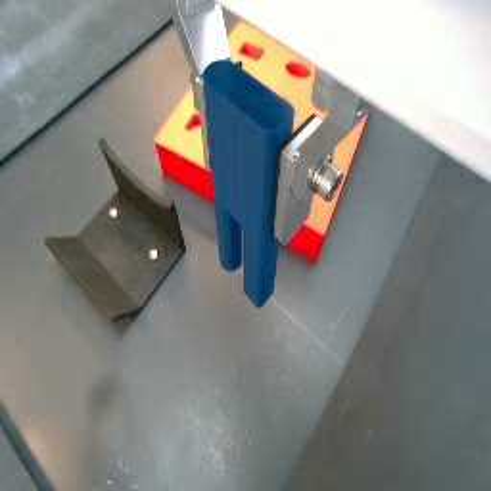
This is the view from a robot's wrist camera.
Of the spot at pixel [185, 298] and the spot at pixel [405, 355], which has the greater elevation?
The spot at pixel [405, 355]
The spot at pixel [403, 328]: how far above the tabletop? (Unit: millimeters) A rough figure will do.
Around 40 millimeters
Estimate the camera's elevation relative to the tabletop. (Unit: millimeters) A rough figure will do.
Around 322 millimeters
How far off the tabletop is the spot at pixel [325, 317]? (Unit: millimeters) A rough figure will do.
Around 0 millimeters
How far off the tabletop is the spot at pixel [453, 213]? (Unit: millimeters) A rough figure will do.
Around 41 millimeters
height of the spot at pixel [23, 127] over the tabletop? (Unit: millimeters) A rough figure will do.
Around 16 millimeters
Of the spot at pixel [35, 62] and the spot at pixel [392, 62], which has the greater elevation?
The spot at pixel [392, 62]
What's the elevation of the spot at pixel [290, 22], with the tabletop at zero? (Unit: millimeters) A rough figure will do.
Around 276 millimeters
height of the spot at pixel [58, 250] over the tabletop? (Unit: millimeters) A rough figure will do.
Around 37 millimeters
